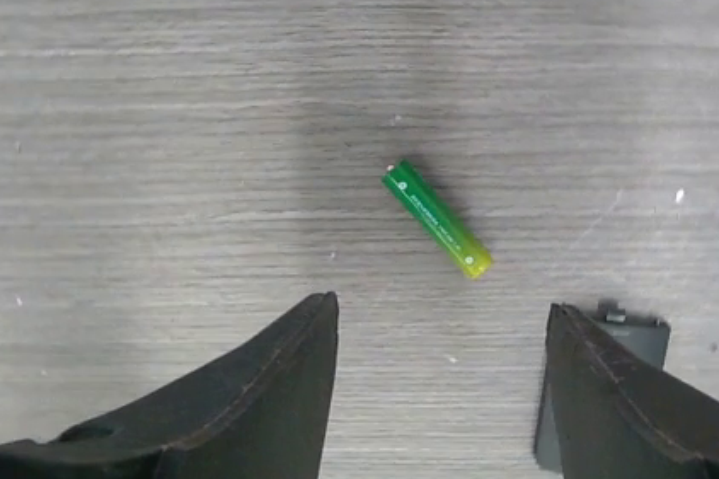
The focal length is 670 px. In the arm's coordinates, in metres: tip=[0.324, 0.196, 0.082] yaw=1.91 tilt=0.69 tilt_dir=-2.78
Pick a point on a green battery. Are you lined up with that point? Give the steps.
Green battery: pixel (437, 217)
Spot straight below the gripper: (447, 254)
Gap right in the picture ~ -0.003 m
Gap up in the picture ~ 0.012 m
Picture right, in the arm's axes = (cos(yaw), sin(yaw)) = (cos(1.91), sin(1.91)) = (-0.333, 0.943)
Picture up, in the arm's axes = (-sin(yaw), cos(yaw)) = (-0.943, -0.333)
Move = gap right * picture right + gap up * picture up = -0.003 * (-0.333, 0.943) + 0.012 * (-0.943, -0.333) = (-0.010, -0.007) m
New position = tip + move = (0.324, 0.196) + (-0.010, -0.007) = (0.314, 0.189) m
Length of the move = sqrt((-0.010)**2 + (-0.007)**2) = 0.012 m
Lined up (within 0.02 m)? 0.012 < 0.02, so yes
